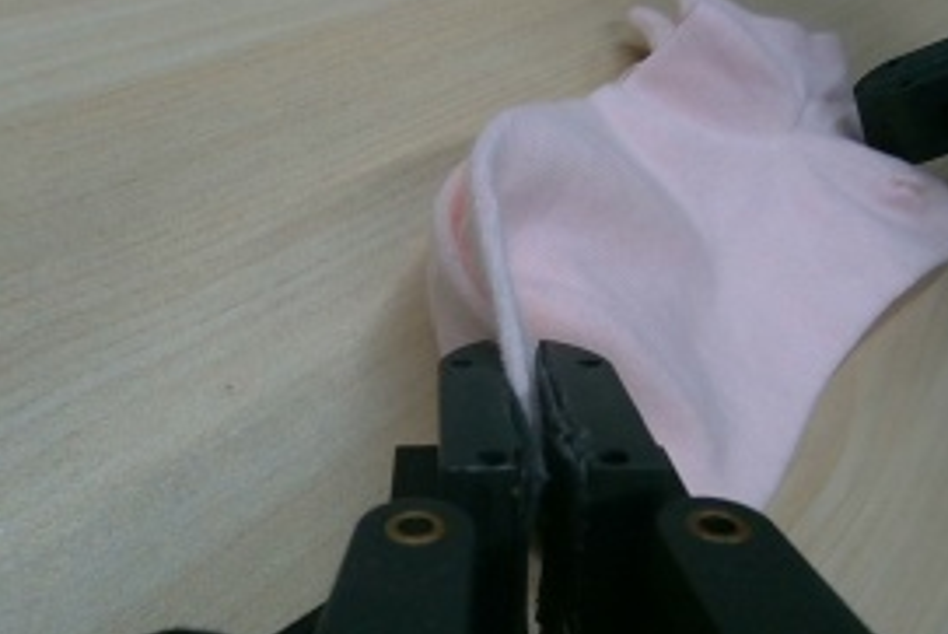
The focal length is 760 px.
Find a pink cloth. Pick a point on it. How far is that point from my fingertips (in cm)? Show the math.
Where the fingertips would meet: pixel (522, 401), depth ≈ 11.4 cm
Pink cloth: pixel (676, 229), depth ≈ 16.3 cm
Forward = object depth - fingertip depth = 16.3 - 11.4 = 4.9 cm
Right of the fingertips ≈ 3.7 cm
Down from the fingertips ≈ -3.4 cm
Total distance = sqrt(forward^2 + right^2 + down^2) = sqrt(4.9^2 + 3.7^2 + (-3.4)^2) = 7.0 cm
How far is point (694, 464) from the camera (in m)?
0.122
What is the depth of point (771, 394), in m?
0.149
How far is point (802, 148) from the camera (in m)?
0.194
